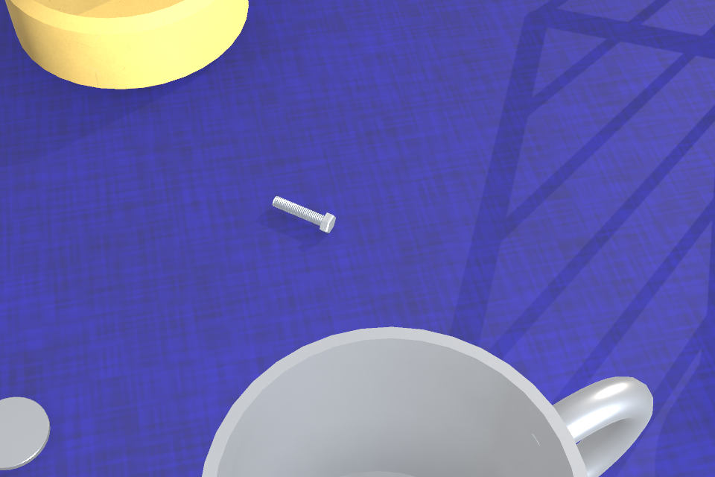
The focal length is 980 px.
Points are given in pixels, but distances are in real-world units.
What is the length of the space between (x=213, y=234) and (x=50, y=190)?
0.062 m

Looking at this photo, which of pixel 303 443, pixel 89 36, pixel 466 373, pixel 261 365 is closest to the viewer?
pixel 466 373

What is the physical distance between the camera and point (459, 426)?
247mm

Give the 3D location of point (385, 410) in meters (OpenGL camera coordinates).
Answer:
(0.007, -0.044, -0.251)

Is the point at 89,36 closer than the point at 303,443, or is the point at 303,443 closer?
the point at 303,443

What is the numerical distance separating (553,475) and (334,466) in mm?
76

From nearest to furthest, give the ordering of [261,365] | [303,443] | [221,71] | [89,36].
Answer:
[303,443]
[261,365]
[89,36]
[221,71]

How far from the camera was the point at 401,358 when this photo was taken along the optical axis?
0.229 meters

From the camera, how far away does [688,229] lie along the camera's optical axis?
0.342 m

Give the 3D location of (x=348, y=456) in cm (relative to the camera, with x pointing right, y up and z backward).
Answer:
(-0.3, -6.0, -27.1)

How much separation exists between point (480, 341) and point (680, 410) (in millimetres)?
64

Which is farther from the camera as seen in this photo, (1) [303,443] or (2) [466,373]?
(1) [303,443]

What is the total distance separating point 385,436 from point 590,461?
0.178 feet

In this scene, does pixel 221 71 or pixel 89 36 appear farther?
pixel 221 71

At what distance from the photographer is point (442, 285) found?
325mm

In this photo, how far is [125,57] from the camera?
357 millimetres

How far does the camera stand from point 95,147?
357mm

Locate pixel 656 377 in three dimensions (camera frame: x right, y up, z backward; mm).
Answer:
(93, -43, -307)

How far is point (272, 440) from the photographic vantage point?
0.776 feet

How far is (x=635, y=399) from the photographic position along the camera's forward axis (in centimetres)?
22.9

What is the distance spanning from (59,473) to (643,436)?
0.172 meters

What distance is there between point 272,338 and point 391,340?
9.6cm

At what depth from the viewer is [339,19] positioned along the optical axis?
0.401 m
